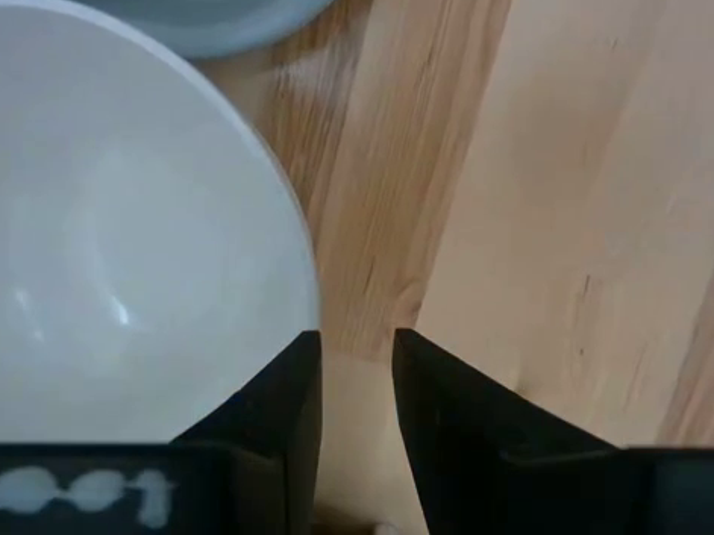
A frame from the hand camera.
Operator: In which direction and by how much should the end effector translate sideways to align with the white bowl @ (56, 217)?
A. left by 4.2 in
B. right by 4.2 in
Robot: A.
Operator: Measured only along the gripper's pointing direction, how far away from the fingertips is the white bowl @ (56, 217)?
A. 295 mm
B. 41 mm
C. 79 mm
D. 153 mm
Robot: C.
